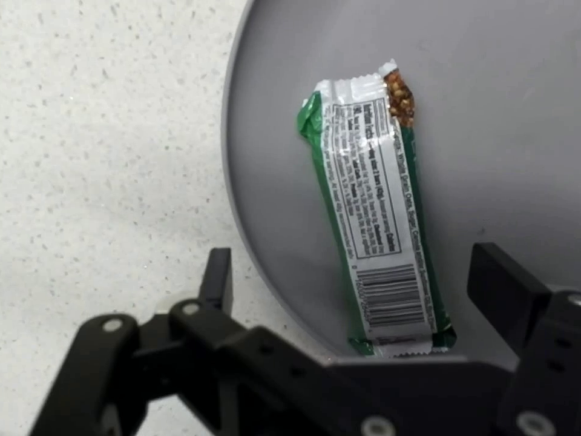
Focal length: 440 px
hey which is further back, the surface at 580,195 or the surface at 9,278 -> Probably the surface at 9,278.
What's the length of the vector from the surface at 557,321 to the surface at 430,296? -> About 107 mm apart.
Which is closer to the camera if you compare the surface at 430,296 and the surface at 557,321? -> It's the surface at 557,321.
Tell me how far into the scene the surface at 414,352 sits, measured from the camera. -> That's 225 mm.
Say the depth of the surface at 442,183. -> About 206 mm from the camera.
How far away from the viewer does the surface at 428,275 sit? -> Roughly 204 mm from the viewpoint.
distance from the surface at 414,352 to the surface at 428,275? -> My estimate is 46 mm.
